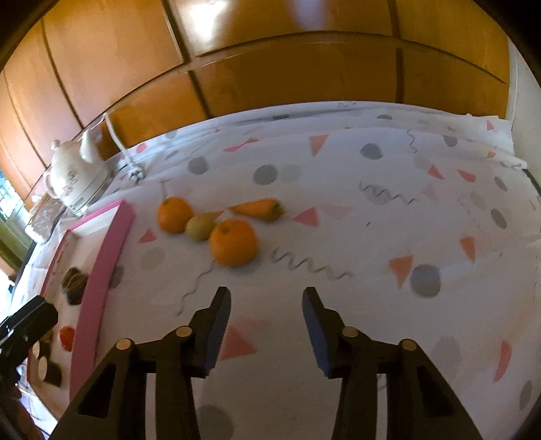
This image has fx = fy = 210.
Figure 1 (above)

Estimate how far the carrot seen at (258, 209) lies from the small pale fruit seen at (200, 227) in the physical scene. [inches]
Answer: 2.2 in
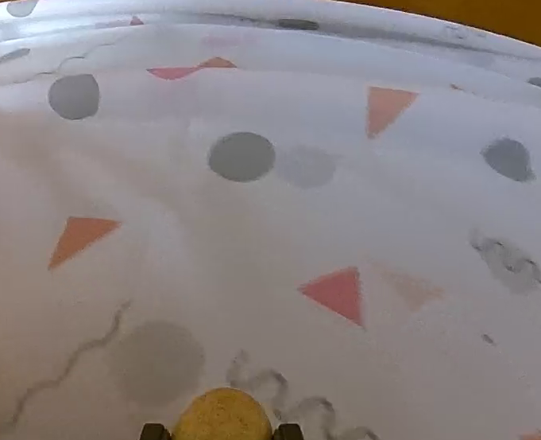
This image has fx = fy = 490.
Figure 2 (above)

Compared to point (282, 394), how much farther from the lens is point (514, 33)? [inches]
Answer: 8.0 in
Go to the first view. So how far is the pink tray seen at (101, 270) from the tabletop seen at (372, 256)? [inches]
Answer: 10.4 in
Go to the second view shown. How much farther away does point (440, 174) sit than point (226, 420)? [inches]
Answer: 4.7 in
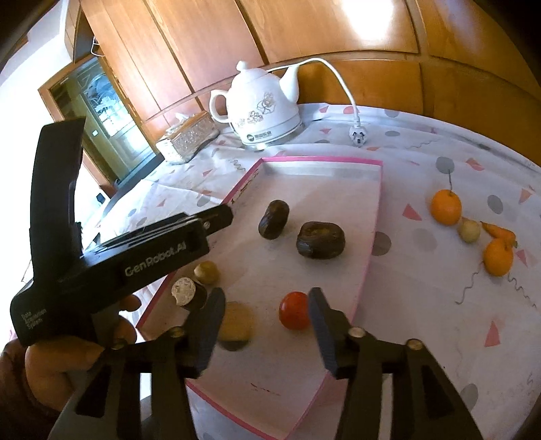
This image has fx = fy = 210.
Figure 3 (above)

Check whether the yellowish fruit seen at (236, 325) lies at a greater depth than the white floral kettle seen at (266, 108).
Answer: Nope
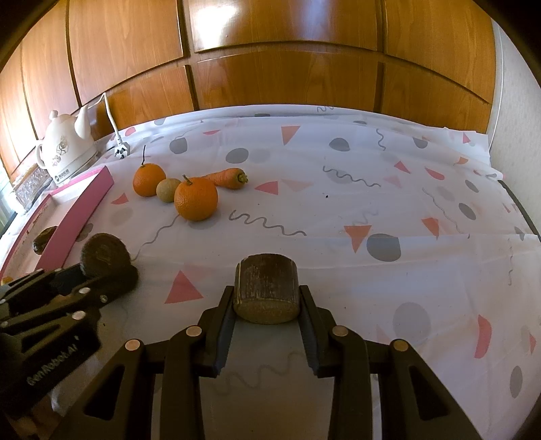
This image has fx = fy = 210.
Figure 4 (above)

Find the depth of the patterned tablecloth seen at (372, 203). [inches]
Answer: 7.0 in
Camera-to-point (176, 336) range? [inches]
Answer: 2.7 in
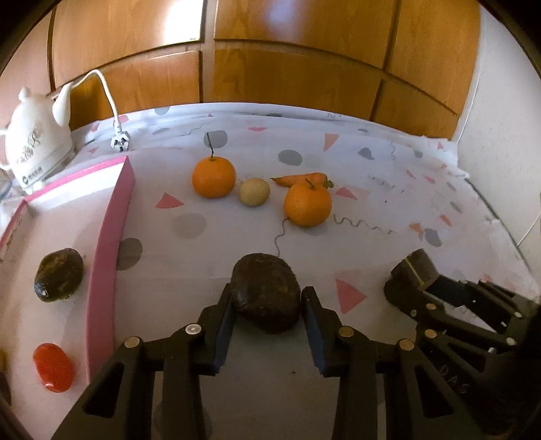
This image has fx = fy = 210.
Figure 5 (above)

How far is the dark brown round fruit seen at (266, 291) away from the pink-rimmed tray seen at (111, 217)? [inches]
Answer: 4.8 in
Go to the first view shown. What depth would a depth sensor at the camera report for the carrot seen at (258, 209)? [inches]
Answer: 7.4 in
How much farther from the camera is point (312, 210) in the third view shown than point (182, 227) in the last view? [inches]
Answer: 3.4 in
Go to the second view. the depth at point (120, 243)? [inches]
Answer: 7.1 in
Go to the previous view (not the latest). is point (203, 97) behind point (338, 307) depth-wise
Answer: Yep
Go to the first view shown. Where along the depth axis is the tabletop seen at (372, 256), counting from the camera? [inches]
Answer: 5.9 in
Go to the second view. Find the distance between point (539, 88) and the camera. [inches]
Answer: 12.1 in
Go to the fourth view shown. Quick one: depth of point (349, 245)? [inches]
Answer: 5.7 in
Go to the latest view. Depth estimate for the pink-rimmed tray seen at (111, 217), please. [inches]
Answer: 4.7 in
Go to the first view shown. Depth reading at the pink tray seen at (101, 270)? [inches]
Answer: 6.8 in
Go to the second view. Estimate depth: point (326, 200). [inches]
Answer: 8.2 in
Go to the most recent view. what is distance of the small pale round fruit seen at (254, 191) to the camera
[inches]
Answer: 6.7 in
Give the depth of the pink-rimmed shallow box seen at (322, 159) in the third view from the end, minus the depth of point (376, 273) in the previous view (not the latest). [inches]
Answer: 5.3 in
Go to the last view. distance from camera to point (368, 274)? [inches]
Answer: 5.7 in
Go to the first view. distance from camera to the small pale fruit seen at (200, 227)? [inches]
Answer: 7.4 in
